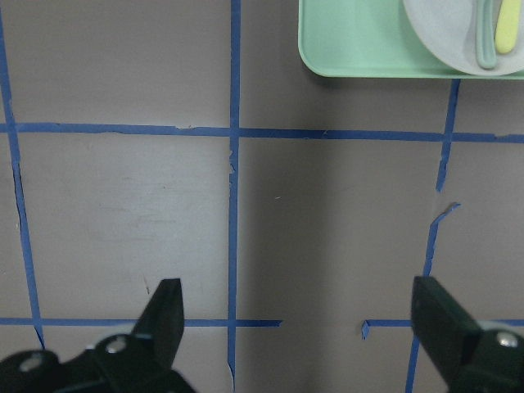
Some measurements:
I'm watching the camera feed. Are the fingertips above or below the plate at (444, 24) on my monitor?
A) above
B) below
B

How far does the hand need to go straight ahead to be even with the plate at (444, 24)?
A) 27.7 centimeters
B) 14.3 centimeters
A

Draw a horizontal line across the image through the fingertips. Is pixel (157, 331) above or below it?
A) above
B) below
B

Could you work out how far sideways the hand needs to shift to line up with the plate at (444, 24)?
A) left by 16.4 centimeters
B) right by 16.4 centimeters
B

